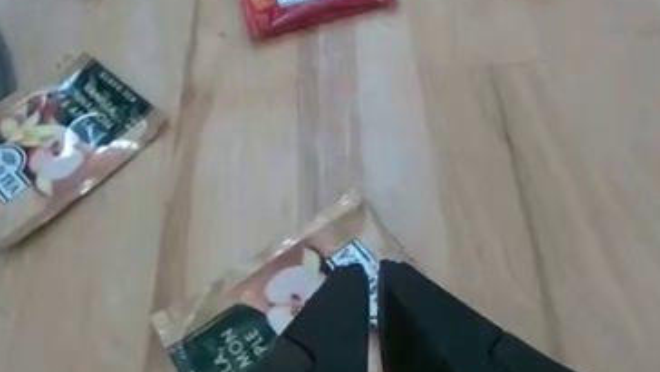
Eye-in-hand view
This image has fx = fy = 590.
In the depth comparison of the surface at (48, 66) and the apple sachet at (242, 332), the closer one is the apple sachet at (242, 332).
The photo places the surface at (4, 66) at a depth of 10.0 in.
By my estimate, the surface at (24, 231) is 7.9 in from the camera.
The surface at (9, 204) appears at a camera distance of 8.1 in.
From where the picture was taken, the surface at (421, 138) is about 7.9 in away.
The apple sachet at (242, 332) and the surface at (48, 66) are 6.3 in apart.
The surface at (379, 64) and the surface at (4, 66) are 6.6 in apart.
